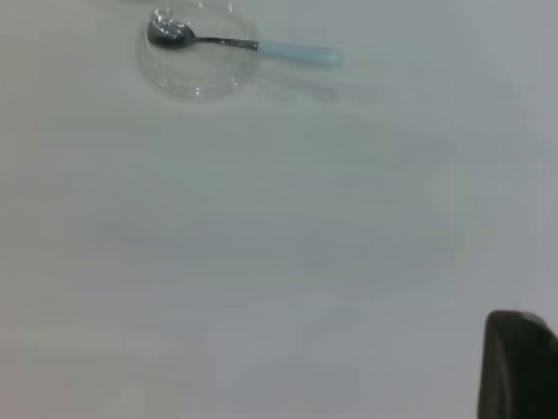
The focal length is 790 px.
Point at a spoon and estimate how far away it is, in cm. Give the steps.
Position in the image: (167, 33)
Endpoints: (147, 29), (336, 64)
Span in the image = sqrt((336 - 147)^2 + (64 - 29)^2) = 192 px
Real span ≈ 13.7 cm
Depth = focal length * real span / span in the image = 790 * 13.7 / 192 = 56.4 cm
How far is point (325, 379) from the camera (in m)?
0.452
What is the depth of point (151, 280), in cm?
47.6
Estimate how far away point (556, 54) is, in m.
0.576
